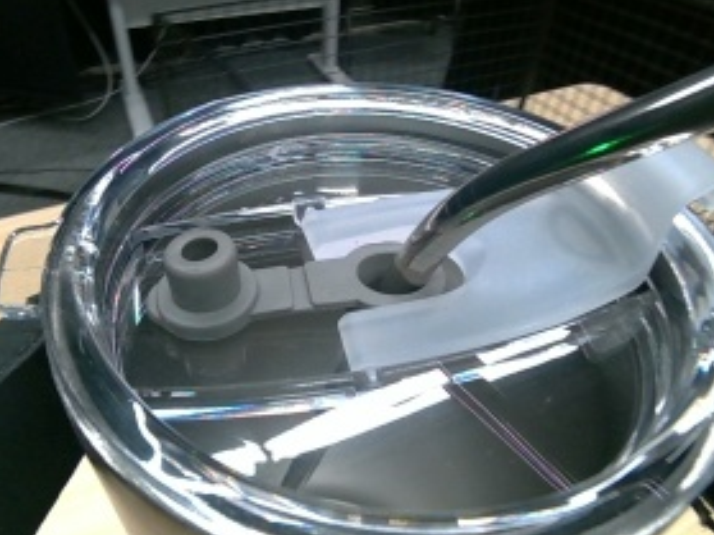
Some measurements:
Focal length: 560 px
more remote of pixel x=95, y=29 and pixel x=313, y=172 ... pixel x=95, y=29
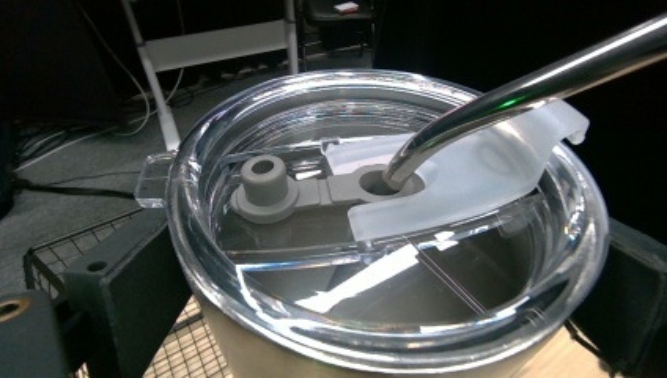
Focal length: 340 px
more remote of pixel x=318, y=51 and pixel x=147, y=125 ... pixel x=318, y=51
